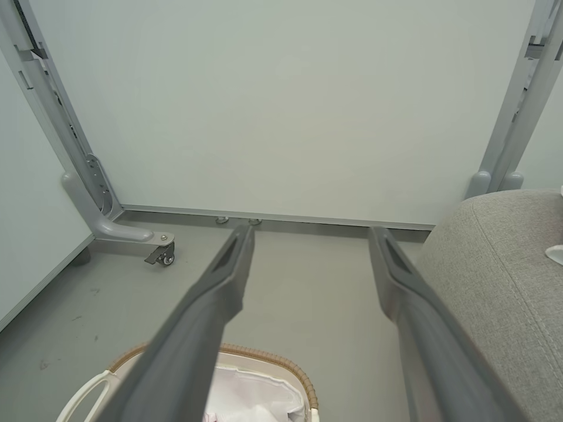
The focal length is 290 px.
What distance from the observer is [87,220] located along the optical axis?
73.1 centimetres

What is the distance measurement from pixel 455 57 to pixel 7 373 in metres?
1.05

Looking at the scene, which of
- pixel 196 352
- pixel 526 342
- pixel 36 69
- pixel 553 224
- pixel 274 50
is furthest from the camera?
pixel 36 69

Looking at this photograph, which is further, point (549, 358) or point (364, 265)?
point (364, 265)

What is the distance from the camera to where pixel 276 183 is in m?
0.73

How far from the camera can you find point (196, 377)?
6.5 cm

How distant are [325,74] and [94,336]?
72.1 centimetres

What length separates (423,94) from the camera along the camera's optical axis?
54.2 centimetres

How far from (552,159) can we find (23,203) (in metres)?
1.09

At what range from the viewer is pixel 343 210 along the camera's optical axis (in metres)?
0.74

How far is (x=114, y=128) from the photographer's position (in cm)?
72.5

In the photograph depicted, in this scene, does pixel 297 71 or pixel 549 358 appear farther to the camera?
pixel 297 71

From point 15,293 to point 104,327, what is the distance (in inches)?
7.05

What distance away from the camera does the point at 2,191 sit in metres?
0.55

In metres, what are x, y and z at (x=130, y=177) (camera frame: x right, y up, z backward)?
(-0.413, 0.091, -0.810)

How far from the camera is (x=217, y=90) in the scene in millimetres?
621

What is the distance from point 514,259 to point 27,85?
0.85 metres

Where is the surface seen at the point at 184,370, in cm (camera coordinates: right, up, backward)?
(-2.1, -3.4, -6.2)

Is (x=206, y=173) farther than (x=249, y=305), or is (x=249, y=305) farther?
(x=206, y=173)

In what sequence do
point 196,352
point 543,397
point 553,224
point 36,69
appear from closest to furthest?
point 196,352
point 543,397
point 553,224
point 36,69

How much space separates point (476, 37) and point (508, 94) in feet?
0.42

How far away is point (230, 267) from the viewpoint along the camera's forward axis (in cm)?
8.9

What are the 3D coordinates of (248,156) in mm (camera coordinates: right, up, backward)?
(-79, 131, -701)
